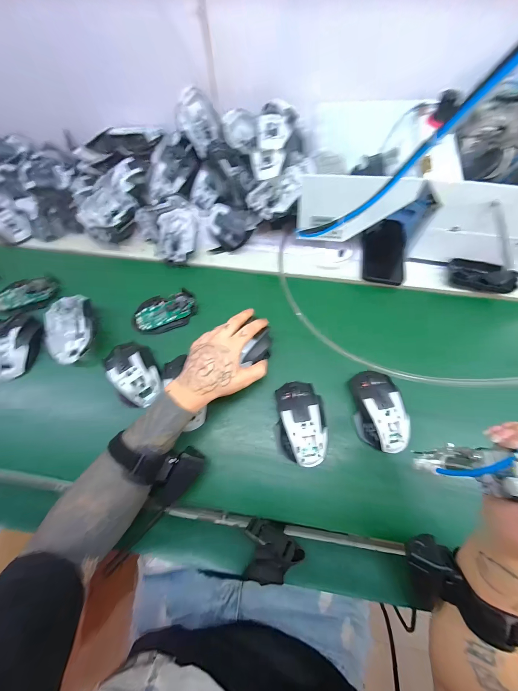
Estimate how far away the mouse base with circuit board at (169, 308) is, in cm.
45.4
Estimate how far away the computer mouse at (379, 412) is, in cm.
37.4
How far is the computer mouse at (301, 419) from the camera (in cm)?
37.2
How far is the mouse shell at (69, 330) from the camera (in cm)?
43.0
